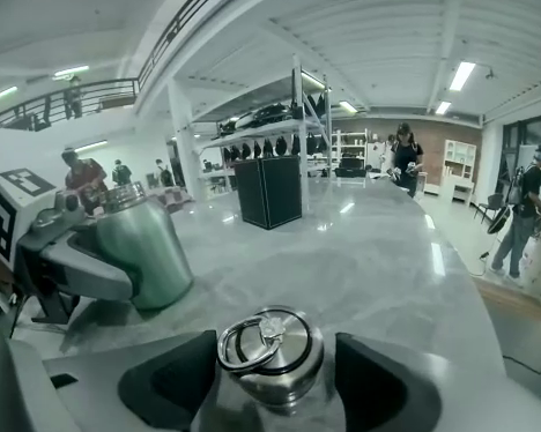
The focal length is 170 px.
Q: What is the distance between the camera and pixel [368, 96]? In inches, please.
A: around 163.9 in
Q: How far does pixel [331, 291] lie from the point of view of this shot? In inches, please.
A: around 5.9 in
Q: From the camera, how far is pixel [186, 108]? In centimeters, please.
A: around 254.2 cm
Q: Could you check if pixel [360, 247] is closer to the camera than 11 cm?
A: no
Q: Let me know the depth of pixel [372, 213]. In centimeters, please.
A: around 35.5 cm
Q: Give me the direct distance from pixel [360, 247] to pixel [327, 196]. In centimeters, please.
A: around 32.9 cm
